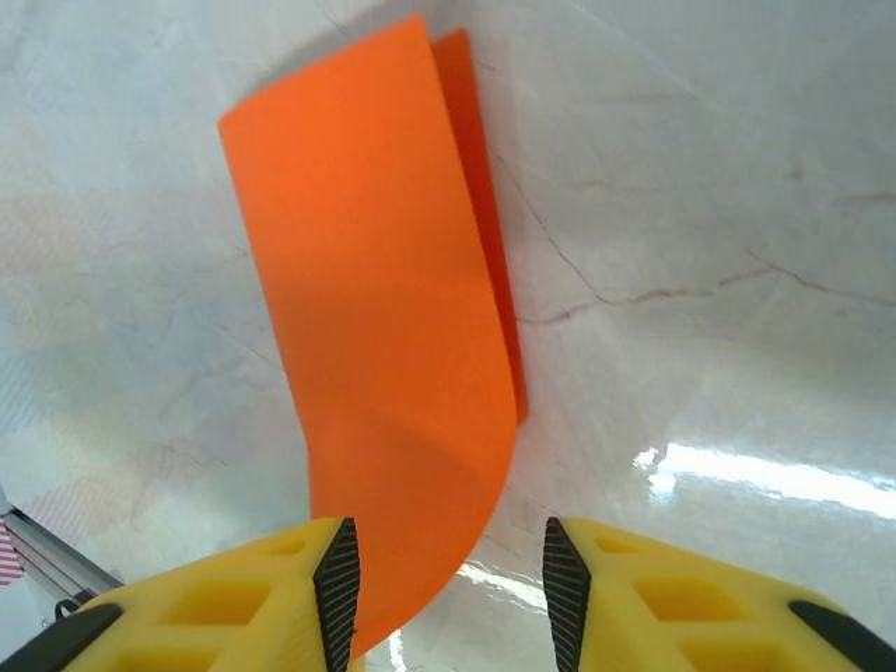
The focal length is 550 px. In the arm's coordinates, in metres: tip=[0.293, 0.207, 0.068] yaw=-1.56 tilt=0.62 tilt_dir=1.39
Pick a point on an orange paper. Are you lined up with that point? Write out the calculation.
Orange paper: pixel (381, 286)
Spot straight below the gripper: (587, 408)
Error right in the picture: about -0.062 m
Error up in the picture: about 0.025 m
Picture right, in the arm's axes = (cos(yaw), sin(yaw)) = (cos(-1.56), sin(-1.56)) = (0.011, -1.000)
Picture up, in the arm's axes = (-sin(yaw), cos(yaw)) = (1.000, 0.011)
Move = error right * picture right + error up * picture up = -0.062 * (0.011, -1.000) + 0.025 * (1.000, 0.011) = (0.024, 0.062) m
Goal = tip + move = (0.293, 0.207) + (0.024, 0.062) = (0.317, 0.269) m
Length of the move = sqrt(0.024^2 + 0.062^2) = 0.066 m
Lined up (within 0.02 m)? 0.066 >= 0.02, so no
